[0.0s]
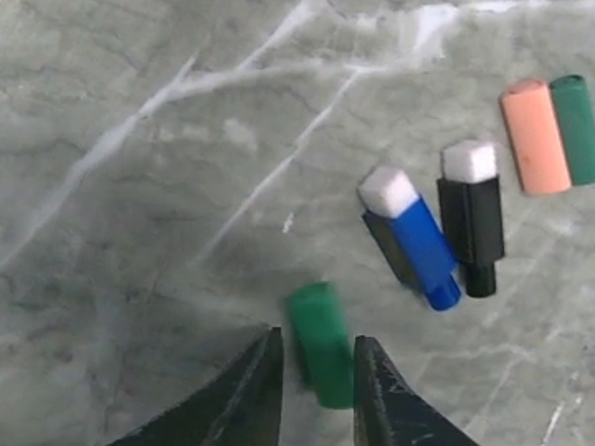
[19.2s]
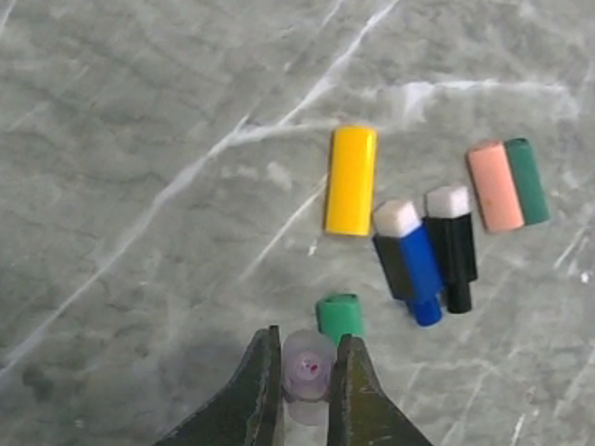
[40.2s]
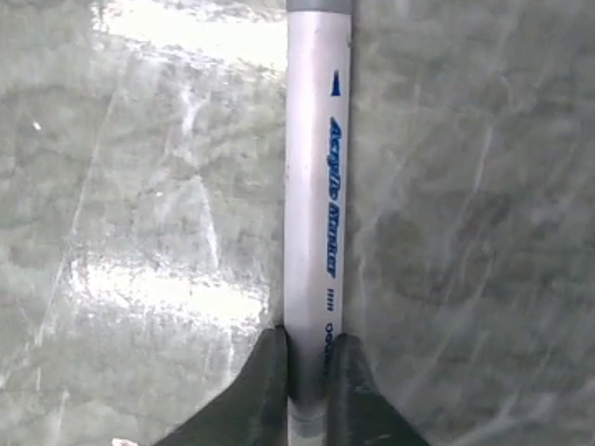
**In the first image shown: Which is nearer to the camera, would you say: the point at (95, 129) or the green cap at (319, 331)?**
The point at (95, 129), I think.

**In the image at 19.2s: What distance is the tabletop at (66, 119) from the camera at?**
Maybe 14.8cm.

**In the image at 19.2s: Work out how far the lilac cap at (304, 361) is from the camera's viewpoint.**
That's 12.6cm.

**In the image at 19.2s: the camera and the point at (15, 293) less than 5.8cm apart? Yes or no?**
no

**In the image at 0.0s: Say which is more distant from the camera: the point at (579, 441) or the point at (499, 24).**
Looks like the point at (579, 441).

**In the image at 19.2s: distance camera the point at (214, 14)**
Around 16.6cm.

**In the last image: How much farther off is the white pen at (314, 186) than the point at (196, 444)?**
The gap is 5.0cm.

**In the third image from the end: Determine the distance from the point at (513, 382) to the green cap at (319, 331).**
Best guess: 8.0cm.

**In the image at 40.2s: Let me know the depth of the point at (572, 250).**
I'd say 13.8cm.

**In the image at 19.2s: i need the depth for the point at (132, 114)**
Roughly 15.6cm.

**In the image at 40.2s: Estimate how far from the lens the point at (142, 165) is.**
Close to 14.7cm.

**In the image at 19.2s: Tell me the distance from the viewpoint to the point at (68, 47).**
The camera is 14.8cm from the point at (68, 47).

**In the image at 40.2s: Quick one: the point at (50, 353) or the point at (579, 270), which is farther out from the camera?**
Looks like the point at (50, 353).

